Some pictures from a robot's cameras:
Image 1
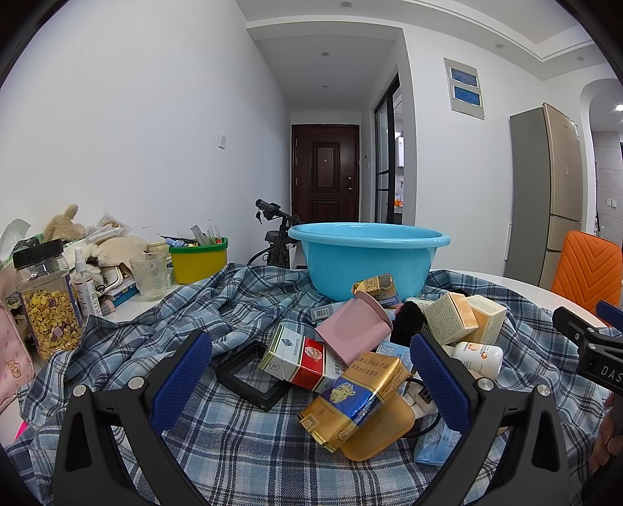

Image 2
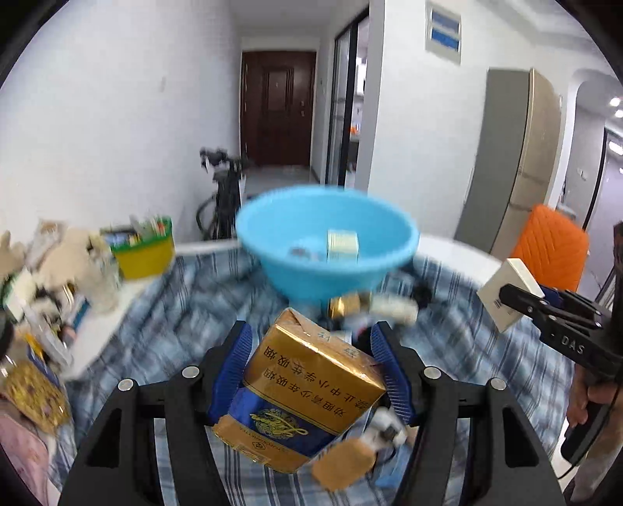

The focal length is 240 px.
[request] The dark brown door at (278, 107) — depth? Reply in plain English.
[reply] About 3.28 m from the camera.
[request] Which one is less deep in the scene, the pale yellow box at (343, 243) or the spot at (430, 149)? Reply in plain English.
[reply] The pale yellow box at (343, 243) is closer.
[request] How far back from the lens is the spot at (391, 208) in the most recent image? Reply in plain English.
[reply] Roughly 0.45 m from the viewpoint.
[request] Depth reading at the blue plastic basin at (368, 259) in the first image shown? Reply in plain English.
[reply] 0.33 m or so.
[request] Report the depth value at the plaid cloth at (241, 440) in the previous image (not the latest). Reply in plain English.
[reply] It's about 0.15 m away.
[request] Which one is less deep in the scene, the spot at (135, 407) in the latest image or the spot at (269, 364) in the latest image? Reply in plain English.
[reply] I'd say the spot at (135, 407) in the latest image.
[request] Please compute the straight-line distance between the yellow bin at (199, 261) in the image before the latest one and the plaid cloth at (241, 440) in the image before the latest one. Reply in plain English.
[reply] Around 0.40 m, point to point.
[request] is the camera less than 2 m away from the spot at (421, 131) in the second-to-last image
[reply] yep
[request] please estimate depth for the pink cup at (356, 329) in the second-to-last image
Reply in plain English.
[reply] It's roughly 0.23 m from the lens.
